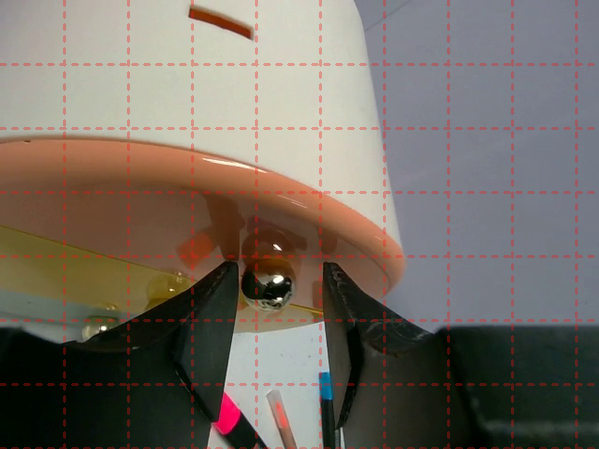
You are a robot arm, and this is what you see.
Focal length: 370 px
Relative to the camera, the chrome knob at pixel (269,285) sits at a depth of 144mm.
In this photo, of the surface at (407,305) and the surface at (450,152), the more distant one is the surface at (407,305).
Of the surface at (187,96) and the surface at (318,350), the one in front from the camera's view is the surface at (187,96).
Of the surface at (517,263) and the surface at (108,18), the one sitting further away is the surface at (517,263).
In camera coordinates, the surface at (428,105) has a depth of 549mm.
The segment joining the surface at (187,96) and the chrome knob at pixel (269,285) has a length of 75mm.
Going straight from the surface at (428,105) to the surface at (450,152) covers 77mm.
